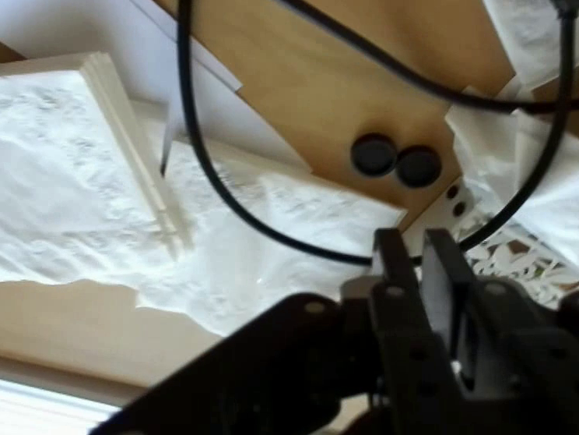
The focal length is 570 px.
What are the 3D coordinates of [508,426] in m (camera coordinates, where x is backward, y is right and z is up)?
(-0.089, 0.034, -0.033)

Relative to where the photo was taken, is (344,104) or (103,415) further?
(103,415)

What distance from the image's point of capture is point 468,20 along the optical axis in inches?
12.62

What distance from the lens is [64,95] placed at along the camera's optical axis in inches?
13.14

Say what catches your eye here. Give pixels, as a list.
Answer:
- HDMI cable (186, 45)

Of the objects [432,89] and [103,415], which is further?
[103,415]

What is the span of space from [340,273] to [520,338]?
345mm

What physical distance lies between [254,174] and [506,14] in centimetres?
18.3

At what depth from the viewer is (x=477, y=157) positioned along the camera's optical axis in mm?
362

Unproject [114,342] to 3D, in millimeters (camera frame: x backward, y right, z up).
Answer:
(-522, -156, -111)

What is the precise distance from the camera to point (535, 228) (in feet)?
1.25

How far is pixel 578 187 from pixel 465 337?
26.1cm

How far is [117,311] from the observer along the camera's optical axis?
0.49 metres

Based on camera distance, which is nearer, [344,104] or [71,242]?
[344,104]

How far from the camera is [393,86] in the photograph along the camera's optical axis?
349 millimetres

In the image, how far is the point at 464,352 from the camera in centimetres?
13.1

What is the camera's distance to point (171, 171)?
387mm

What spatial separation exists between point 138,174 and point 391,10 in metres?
0.19
